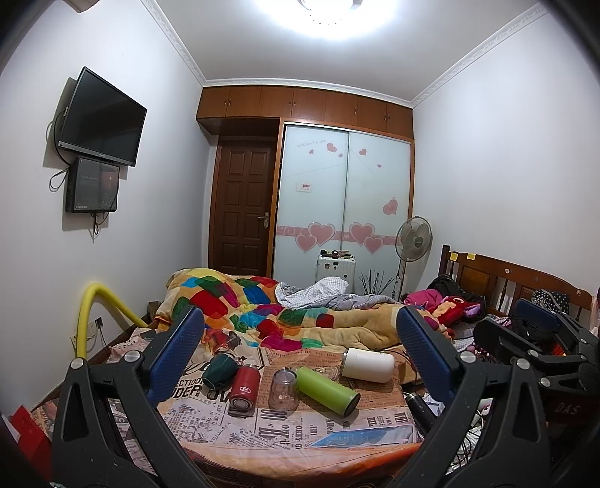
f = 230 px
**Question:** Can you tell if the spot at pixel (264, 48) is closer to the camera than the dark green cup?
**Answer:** nope

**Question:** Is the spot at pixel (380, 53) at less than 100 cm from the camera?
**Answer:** nope

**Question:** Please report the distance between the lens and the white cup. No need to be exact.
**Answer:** 51 cm

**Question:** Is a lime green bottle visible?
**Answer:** yep

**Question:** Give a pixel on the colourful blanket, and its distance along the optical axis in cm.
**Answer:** (263, 315), 105 cm

